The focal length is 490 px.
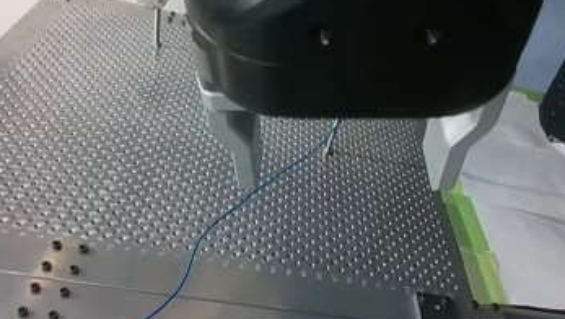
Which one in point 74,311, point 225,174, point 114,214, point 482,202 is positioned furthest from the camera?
point 482,202

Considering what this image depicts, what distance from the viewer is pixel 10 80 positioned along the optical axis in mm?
815

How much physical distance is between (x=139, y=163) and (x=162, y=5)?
329mm

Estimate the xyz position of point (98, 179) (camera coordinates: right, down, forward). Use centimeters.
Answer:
(-25.0, 2.8, 68.8)

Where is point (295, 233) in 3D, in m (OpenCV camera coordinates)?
(0.018, 0.102, 0.681)

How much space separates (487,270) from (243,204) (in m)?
0.36

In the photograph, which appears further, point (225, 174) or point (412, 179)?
point (412, 179)

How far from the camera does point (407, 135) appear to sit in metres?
0.92

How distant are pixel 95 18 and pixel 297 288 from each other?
0.72m

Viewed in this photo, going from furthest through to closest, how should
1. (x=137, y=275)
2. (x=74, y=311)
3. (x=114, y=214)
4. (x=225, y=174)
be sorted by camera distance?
1. (x=225, y=174)
2. (x=114, y=214)
3. (x=137, y=275)
4. (x=74, y=311)

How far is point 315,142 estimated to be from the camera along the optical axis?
85.0 centimetres

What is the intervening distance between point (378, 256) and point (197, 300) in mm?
254

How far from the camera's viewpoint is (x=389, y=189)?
2.596 ft

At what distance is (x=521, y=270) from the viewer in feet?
2.33

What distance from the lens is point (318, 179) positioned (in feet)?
2.55

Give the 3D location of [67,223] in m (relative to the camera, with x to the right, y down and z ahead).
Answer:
(-0.263, 0.079, 0.624)

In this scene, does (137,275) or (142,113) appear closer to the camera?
(137,275)

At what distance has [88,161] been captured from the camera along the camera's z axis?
0.71 meters

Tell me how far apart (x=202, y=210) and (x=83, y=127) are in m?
0.24

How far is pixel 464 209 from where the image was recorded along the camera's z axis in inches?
31.16

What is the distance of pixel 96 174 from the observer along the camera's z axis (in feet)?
2.28

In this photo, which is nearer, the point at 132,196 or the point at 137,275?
the point at 137,275

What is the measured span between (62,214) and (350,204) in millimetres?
394
